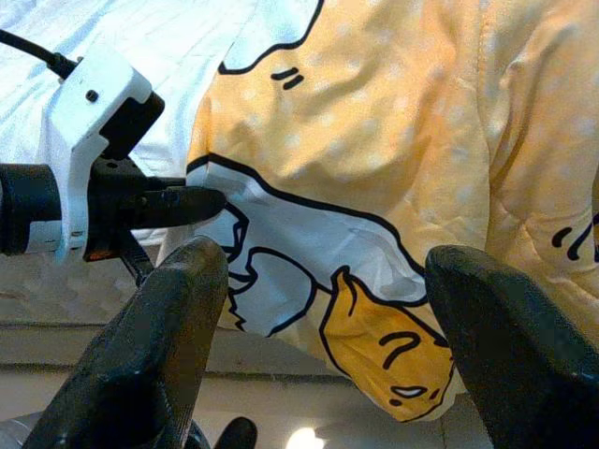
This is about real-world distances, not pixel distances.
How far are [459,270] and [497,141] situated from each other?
0.159 meters

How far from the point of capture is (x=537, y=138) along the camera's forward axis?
214 mm

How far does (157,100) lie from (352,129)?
0.401 feet

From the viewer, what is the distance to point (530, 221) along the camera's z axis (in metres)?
0.238

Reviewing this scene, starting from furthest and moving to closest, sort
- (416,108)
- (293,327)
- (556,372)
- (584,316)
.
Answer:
(293,327)
(584,316)
(416,108)
(556,372)

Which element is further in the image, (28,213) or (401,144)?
(401,144)

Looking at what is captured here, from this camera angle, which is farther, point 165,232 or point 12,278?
point 12,278

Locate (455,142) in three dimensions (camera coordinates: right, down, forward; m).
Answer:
(0.092, -0.047, 0.222)

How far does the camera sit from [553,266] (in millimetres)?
253

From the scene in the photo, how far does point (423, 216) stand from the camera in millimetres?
247

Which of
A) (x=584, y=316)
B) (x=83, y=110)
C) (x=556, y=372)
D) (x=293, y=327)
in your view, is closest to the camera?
(x=556, y=372)

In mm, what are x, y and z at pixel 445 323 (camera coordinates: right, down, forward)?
(36, 25, 93)

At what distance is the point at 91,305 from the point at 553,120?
0.541 m

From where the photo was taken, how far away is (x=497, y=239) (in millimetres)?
244

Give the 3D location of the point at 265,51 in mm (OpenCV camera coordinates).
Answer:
(-25, -120, 265)

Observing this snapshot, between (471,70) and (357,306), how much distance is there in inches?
7.28

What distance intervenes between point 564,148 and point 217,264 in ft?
0.694

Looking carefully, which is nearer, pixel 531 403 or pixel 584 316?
pixel 531 403

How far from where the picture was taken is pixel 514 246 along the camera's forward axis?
248mm

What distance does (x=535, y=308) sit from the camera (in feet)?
0.216

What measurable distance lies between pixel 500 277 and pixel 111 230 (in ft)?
0.641

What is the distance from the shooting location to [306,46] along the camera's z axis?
0.254m

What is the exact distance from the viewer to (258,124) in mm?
260
